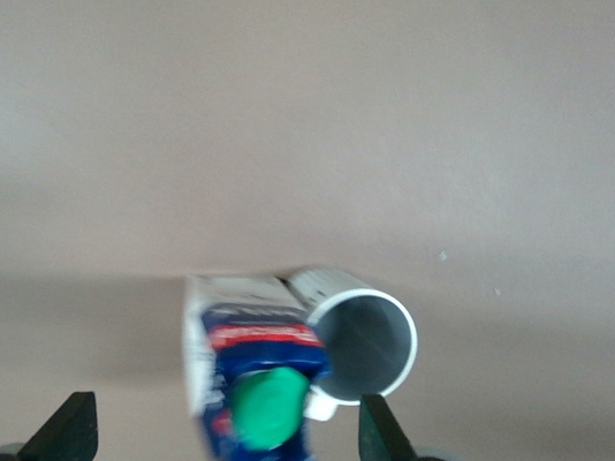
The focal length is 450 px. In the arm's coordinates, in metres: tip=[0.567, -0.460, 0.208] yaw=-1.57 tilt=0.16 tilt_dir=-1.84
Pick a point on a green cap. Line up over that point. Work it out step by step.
Green cap: pixel (268, 397)
Going straight down, the gripper lands at: (216, 356)
Error right in the image ~ 0.024 m
Error up in the image ~ -0.017 m
Image right, in the arm's axes = (cos(yaw), sin(yaw)) = (cos(-1.57), sin(-1.57)) = (0.001, -1.000)
Image up, in the arm's axes = (-sin(yaw), cos(yaw)) = (1.000, 0.001)
Move = error right * image right + error up * image up = 0.024 * (0.001, -1.000) + (-0.017) * (1.000, 0.001) = (-0.017, -0.024) m
Target = tip + move = (0.567, -0.460) + (-0.017, -0.024) = (0.550, -0.484) m
Length of the move = sqrt((-0.017)**2 + (-0.024)**2) = 0.029 m
Lined up already (within 0.02 m)? 0.029 >= 0.02, so no
